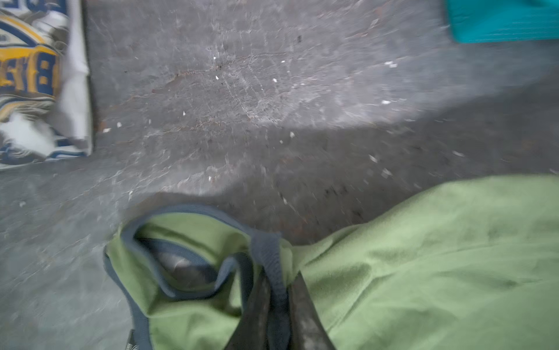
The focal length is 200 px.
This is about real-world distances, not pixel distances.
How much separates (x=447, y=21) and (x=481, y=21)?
0.212 feet

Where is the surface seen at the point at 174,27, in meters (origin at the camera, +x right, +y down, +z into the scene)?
(-0.135, -0.168, 0.251)

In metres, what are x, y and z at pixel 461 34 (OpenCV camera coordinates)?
(0.257, -0.174, 0.274)

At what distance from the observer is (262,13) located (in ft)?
0.876

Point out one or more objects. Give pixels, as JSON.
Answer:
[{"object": "strap", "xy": [270, 251]}]

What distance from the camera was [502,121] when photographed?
0.292m

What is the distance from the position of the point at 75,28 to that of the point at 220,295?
32.5cm

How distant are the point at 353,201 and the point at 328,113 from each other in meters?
0.112

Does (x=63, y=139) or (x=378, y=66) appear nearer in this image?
(x=63, y=139)

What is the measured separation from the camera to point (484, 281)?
20.0 centimetres

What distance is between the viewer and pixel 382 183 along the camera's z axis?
0.259 metres

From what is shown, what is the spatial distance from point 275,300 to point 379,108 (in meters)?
0.269

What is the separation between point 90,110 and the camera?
0.227 m

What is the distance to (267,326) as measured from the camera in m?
0.072

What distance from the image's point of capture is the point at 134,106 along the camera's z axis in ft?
0.772

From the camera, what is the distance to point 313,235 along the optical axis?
0.792 feet

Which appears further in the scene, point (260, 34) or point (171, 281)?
point (260, 34)

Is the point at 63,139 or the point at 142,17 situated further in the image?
the point at 142,17
